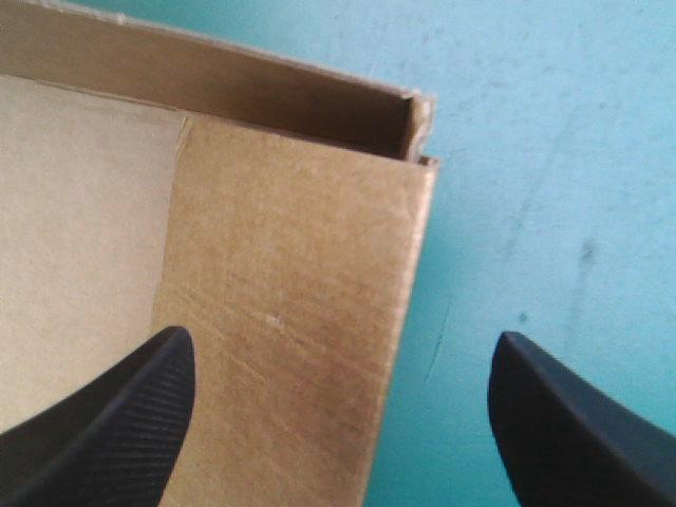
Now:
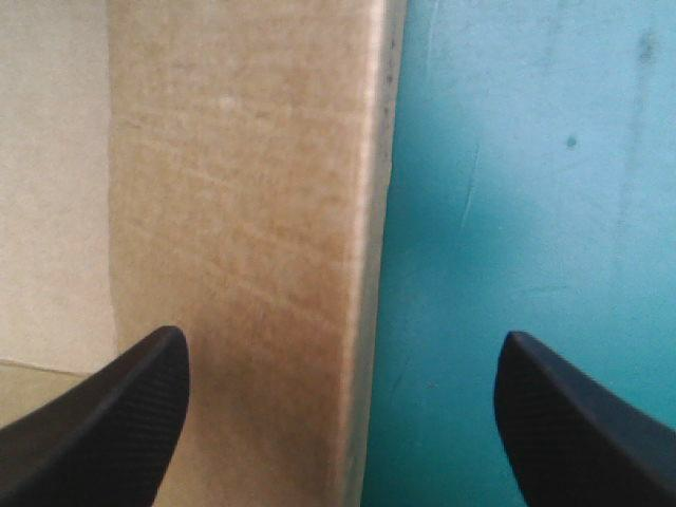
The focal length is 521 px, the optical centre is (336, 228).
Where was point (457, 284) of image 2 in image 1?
[420, 424]
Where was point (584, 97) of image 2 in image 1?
[536, 283]
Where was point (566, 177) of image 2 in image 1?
hidden
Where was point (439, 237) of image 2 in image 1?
[408, 381]
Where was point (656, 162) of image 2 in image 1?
[589, 342]
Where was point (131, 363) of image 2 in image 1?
on the gripper
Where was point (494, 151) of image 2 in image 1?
[461, 316]
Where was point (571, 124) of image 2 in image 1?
[524, 302]
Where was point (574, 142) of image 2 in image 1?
[525, 317]
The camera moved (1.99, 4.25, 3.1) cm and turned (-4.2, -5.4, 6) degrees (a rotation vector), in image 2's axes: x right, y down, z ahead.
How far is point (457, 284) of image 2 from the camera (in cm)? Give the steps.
Same point in image 1: (420, 424)
Lens distortion: small
Corrected for the turn = (420, 424) rotated by (4.2, 5.4, -6) degrees = (487, 373)
Shift in y = 373 - 284 = 89 px
Pixels from centre = 373 - 228 = 145 px
Depth = (focal length * move down - pixels from centre * move ahead) / shift = (521 * 4.25 - 145 * 3.1) / 89 = (2214.25 - 449.5) / 89 = 1764.75 / 89 = 19.8 cm
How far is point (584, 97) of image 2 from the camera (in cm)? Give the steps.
Same point in image 1: (536, 283)
Lens distortion: small
Corrected for the turn = (536, 283) rotated by (4.2, 5.4, -6) degrees = (597, 222)
Shift in y = 222 - 97 = 125 px
Pixels from centre = 222 - 228 = -6 px
Depth = (focal length * move down - pixels from centre * move ahead) / shift = (521 * 4.25 - (-6) * 3.1) / 125 = (2214.25 - (-18.6)) / 125 = 2232.85 / 125 = 17.9 cm
